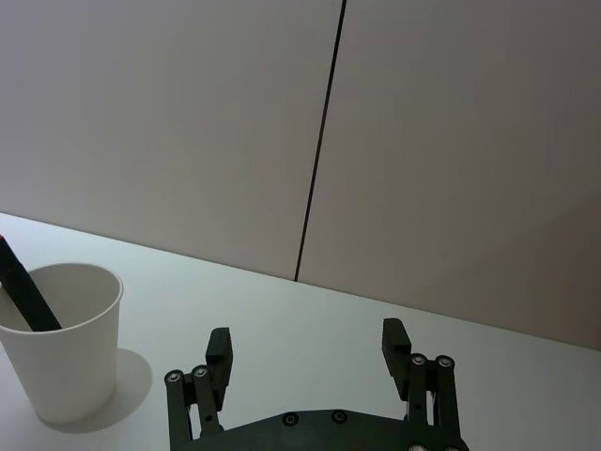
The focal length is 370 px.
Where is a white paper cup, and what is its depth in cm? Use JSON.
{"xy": [66, 366], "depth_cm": 26.7}
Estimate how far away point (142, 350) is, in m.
0.385
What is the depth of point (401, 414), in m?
0.364
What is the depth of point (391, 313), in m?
0.496
